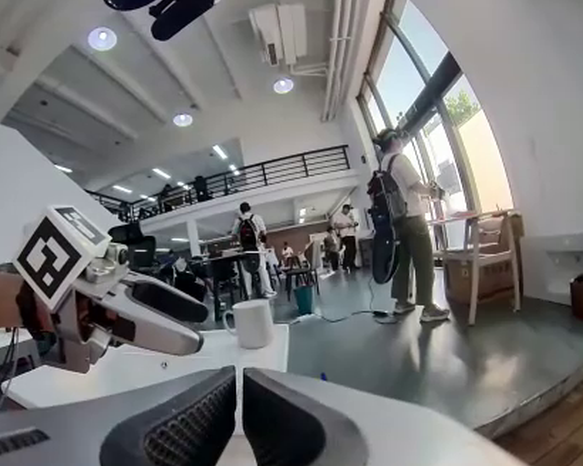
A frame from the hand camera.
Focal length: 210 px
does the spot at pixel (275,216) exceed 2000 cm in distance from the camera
No
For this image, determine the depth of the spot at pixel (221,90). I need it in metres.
Looks like 6.192 m.
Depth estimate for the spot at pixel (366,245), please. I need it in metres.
5.931 m or so.
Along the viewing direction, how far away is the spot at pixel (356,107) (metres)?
5.674 m, roughly.
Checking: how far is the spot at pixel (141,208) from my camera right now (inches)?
That's 288.0 in.
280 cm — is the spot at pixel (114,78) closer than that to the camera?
No
